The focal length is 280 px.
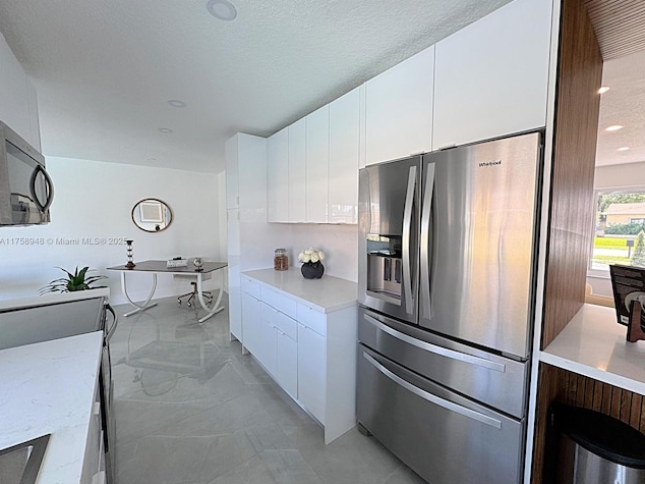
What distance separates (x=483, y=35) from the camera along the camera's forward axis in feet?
4.07

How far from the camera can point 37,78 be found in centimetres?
199

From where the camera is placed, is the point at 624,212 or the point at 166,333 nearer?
the point at 166,333

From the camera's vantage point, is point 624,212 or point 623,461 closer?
point 623,461

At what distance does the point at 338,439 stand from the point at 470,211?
173 centimetres

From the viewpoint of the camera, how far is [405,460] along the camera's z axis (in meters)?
1.63

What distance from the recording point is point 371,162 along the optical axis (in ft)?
6.04

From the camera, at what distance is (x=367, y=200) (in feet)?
5.97

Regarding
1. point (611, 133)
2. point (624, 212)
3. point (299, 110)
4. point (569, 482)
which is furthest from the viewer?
point (624, 212)

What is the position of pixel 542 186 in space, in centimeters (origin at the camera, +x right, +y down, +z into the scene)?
(87, -22, 110)

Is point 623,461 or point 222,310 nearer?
point 623,461

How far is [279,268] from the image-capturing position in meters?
3.15

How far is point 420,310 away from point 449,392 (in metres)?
0.41

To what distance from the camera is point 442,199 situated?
1378mm

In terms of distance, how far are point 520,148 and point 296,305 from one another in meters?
1.63

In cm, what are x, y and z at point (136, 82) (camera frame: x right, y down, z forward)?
(-136, -117, 203)

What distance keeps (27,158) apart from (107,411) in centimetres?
161

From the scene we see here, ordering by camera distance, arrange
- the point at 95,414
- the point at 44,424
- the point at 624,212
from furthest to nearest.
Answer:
the point at 624,212 > the point at 95,414 > the point at 44,424

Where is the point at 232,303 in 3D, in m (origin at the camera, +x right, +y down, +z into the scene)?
(-1.08, 0.73, 3.34)

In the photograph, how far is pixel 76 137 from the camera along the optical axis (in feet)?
11.1

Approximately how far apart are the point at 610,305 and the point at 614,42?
215cm

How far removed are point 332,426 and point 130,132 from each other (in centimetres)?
363

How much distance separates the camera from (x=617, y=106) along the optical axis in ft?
7.89
